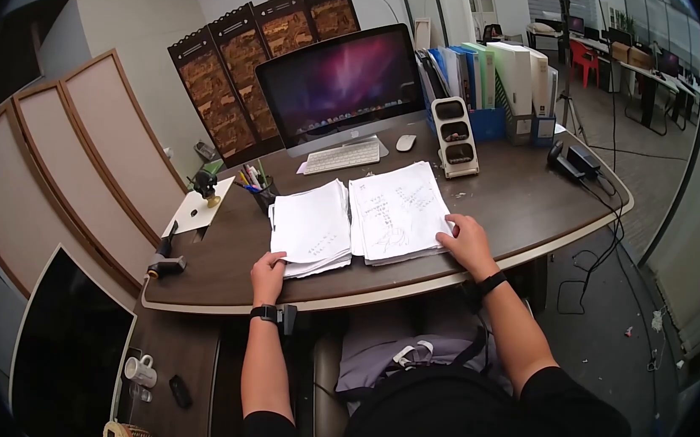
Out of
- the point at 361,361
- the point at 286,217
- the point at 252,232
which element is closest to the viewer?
the point at 361,361

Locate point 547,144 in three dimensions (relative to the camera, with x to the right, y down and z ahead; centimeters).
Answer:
(69.2, -25.0, 69.0)

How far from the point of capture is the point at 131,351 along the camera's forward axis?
60.0 cm

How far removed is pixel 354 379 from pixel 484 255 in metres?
0.40

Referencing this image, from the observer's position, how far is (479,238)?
47.5 cm

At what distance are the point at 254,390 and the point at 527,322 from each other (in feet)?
1.56

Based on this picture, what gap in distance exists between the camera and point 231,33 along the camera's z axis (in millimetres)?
1891

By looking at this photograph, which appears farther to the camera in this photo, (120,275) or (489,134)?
(120,275)

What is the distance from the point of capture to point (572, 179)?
560mm

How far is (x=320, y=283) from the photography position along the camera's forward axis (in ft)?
1.89

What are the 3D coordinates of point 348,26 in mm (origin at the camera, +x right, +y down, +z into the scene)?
(-7, -1626, 1782)

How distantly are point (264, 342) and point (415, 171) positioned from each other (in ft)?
1.97

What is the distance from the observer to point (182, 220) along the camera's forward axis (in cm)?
96.5

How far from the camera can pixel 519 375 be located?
312 millimetres

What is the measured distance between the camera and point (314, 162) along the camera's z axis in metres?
0.97

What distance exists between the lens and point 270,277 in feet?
1.83

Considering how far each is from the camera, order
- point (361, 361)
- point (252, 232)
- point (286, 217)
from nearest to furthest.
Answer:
point (361, 361)
point (286, 217)
point (252, 232)

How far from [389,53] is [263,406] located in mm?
998

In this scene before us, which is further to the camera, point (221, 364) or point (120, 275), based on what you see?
point (120, 275)

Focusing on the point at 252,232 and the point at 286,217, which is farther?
the point at 252,232

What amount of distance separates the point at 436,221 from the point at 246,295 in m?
0.51

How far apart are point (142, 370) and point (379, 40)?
1.31m

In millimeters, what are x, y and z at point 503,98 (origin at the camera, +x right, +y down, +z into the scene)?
(533, -409, 719)
